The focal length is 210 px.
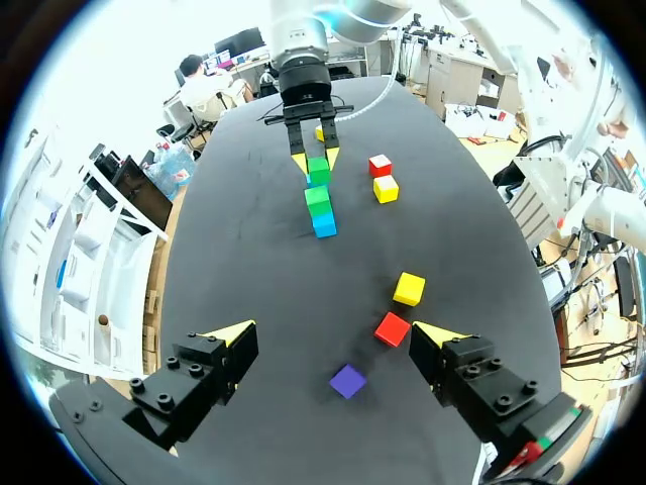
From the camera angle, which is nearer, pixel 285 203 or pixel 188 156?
pixel 285 203

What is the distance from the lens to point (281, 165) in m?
0.416

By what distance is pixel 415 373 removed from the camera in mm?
215

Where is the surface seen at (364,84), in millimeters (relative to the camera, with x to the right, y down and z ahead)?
(115, -583, 592)

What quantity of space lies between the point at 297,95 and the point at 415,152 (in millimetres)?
273

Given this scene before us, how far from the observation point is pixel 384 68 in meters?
2.139

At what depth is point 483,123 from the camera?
140.9cm

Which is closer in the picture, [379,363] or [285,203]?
[379,363]

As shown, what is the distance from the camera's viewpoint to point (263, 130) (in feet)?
1.658

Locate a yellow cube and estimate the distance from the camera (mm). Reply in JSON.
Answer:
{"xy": [410, 287], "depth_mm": 239}

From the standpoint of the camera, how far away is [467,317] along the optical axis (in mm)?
233

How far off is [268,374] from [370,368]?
0.433 ft

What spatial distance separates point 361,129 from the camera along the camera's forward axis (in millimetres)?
443

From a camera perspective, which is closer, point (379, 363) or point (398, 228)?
point (379, 363)

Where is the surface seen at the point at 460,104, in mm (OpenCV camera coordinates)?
(1279, -1427, 1479)

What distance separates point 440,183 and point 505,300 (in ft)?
0.759

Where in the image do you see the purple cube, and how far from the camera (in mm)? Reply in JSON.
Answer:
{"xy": [347, 380], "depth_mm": 200}

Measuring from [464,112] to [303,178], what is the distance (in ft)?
6.615

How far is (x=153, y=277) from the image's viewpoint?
1.207 metres

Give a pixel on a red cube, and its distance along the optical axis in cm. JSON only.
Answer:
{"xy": [393, 328], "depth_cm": 22.1}
